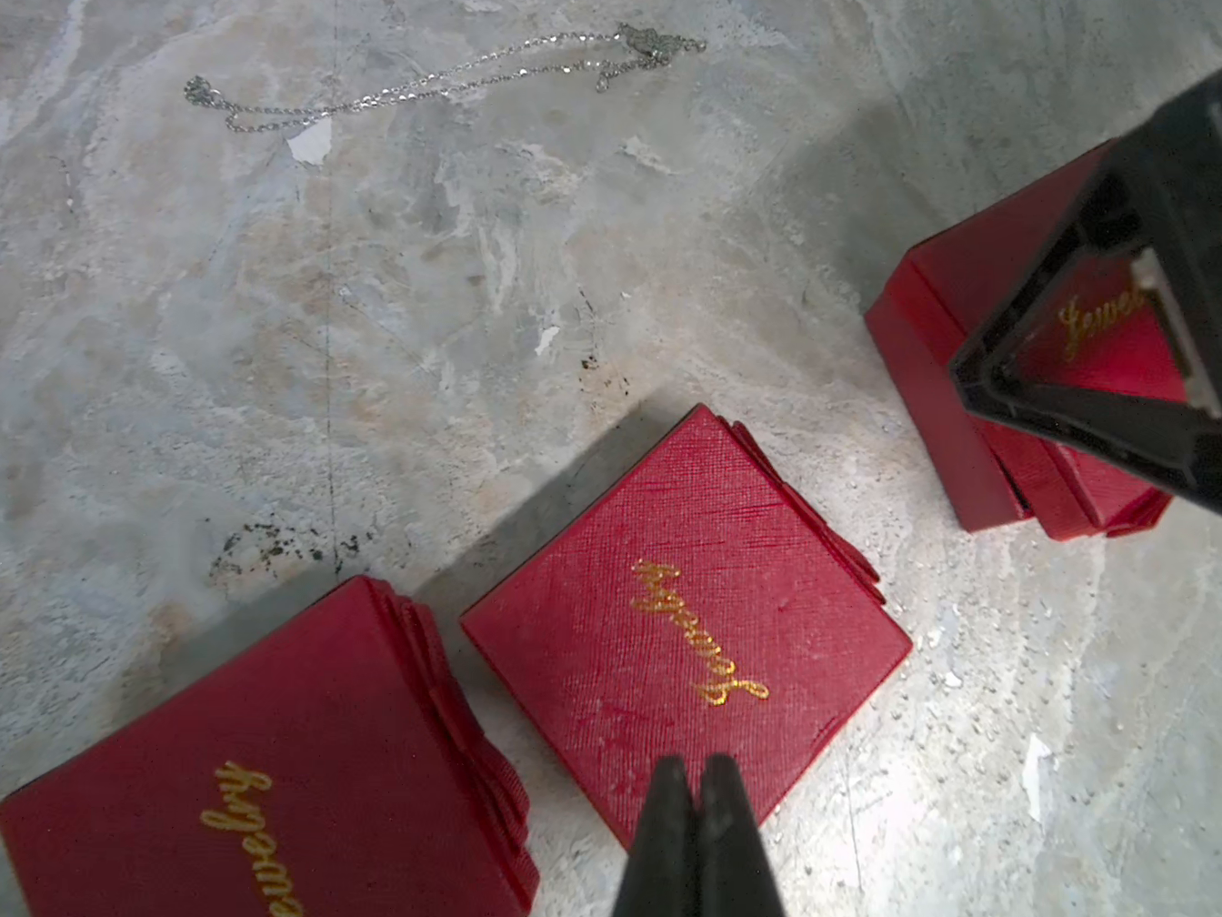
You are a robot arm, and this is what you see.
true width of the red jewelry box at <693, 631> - 0.09 meters
